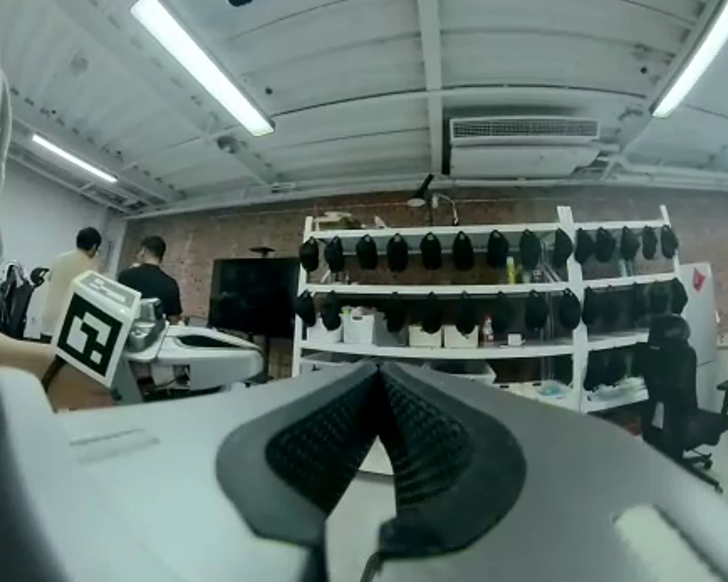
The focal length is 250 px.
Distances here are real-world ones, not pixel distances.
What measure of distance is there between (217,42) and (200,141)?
144.4 cm

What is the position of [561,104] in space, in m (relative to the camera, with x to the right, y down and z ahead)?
(1.588, -1.428, 1.327)

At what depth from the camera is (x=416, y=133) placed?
2.01 metres

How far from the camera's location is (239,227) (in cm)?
318.8

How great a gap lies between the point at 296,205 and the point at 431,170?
165.4 centimetres

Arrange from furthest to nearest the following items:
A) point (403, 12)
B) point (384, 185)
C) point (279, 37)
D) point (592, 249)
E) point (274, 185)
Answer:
point (274, 185), point (384, 185), point (592, 249), point (279, 37), point (403, 12)

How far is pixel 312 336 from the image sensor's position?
1.92 metres

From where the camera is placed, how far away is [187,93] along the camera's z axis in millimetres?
1546

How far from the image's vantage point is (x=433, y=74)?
3.824ft

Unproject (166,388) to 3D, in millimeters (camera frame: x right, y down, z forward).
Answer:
(-178, 95, 201)

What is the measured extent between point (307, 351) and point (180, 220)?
360.8 centimetres

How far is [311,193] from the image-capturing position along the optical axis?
2.73 m

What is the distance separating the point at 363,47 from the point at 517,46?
1.02 metres

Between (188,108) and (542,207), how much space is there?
3.44m

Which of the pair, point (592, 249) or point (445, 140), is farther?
point (445, 140)

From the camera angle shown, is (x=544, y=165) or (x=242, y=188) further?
(x=242, y=188)

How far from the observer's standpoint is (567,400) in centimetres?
128.3

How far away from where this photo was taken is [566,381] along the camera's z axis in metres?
1.48

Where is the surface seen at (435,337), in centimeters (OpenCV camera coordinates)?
(49.1, 33.6, 174.1)

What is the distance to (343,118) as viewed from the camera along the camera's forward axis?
1.91 meters

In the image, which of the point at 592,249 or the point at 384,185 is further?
the point at 384,185

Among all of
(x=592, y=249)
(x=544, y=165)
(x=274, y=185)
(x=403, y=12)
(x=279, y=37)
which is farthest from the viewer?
(x=274, y=185)

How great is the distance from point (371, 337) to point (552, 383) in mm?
1353
